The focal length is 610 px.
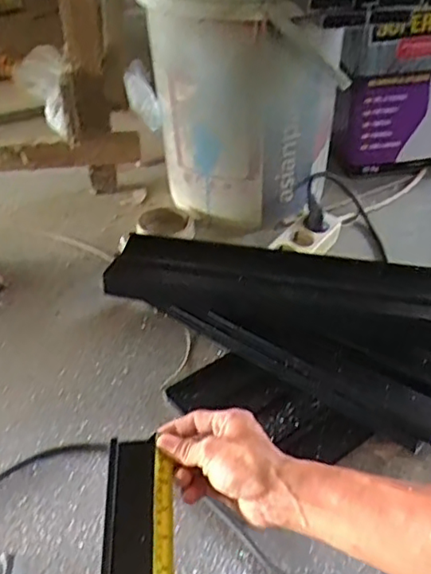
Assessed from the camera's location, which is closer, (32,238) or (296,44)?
(296,44)

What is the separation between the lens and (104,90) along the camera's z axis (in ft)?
3.147

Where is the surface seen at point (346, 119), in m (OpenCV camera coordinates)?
(0.226, -0.291, 1.060)

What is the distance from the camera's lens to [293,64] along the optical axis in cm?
82.7

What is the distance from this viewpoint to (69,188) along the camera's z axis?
105.9cm

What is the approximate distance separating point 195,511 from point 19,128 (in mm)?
957

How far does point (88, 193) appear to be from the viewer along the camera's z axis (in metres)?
1.073

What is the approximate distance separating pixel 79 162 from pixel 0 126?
333mm

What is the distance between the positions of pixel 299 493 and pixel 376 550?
2.61 inches

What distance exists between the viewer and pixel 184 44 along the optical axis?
2.718ft

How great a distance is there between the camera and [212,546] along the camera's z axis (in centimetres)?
56.5

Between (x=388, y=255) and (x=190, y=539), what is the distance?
61.8 cm

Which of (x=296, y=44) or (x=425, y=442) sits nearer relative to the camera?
(x=425, y=442)

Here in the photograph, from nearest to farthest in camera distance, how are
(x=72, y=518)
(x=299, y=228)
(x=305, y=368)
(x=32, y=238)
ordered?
1. (x=72, y=518)
2. (x=305, y=368)
3. (x=299, y=228)
4. (x=32, y=238)

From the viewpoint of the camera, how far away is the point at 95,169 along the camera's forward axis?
1.068 metres

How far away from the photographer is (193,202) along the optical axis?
100.0cm

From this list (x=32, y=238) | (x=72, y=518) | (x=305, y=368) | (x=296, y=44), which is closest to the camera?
(x=72, y=518)

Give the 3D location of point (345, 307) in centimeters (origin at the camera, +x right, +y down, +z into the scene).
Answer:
(15.1, 2.4, 70.9)

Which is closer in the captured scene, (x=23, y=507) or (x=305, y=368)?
(x=23, y=507)

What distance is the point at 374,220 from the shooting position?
1.015m

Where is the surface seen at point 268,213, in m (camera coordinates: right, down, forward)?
(0.084, -0.117, 0.978)

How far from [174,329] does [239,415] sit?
11.56 inches

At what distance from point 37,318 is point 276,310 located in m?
0.338
